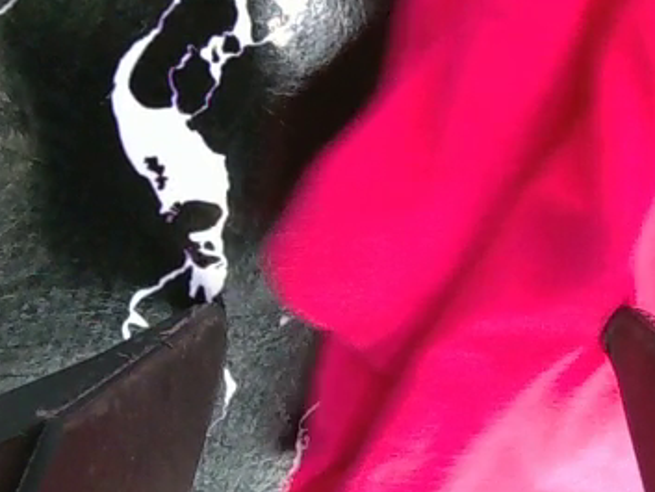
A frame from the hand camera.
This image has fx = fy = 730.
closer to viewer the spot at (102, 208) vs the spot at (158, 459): the spot at (158, 459)
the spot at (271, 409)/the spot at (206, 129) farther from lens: the spot at (271, 409)
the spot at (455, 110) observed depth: 0.126 metres
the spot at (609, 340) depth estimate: 0.137 metres
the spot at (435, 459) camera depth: 0.146 metres
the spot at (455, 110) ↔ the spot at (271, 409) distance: 0.084 metres
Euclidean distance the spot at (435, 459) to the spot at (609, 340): 0.043 metres
